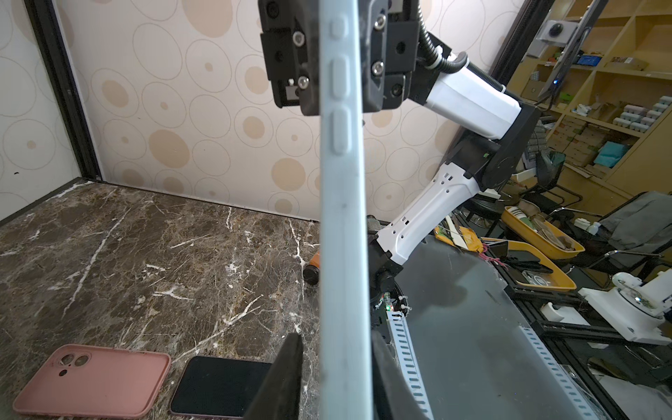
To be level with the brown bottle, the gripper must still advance 0.35m.
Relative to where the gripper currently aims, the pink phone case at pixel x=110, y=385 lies 0.30m left and 0.26m down.
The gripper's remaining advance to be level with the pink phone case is 0.13m.
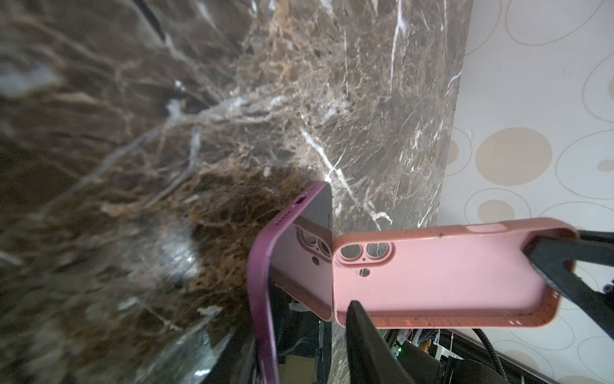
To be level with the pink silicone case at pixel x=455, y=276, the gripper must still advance 0.05m.
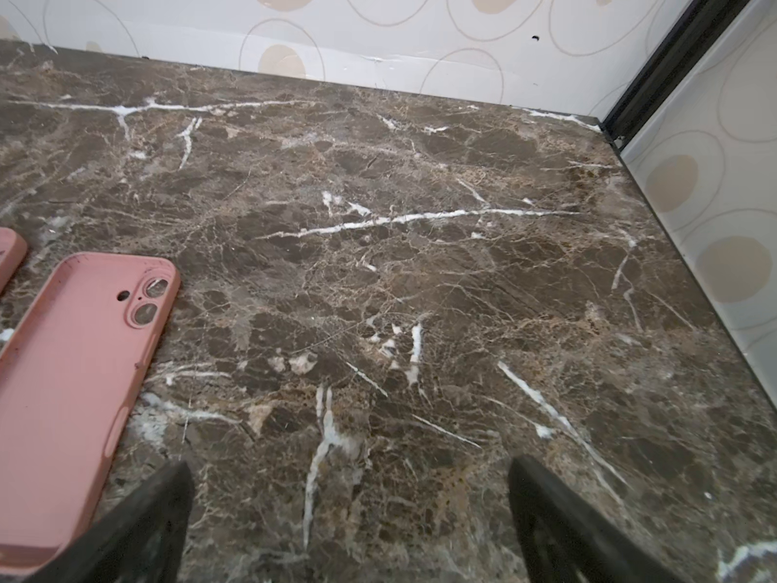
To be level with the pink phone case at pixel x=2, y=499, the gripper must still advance 0.03m.
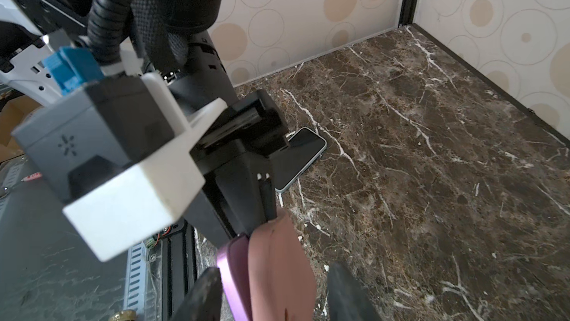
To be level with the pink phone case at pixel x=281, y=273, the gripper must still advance 0.02m.
